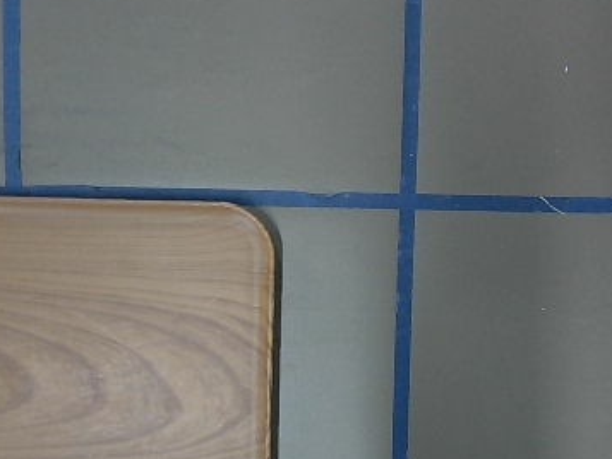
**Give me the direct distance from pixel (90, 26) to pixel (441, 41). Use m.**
around 0.22 m

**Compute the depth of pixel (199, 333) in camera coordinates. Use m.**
around 0.50 m

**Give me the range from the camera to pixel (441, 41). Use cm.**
around 49 cm

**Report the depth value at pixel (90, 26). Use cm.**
around 50 cm

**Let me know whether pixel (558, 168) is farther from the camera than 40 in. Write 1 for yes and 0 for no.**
0

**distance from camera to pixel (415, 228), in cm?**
around 50 cm

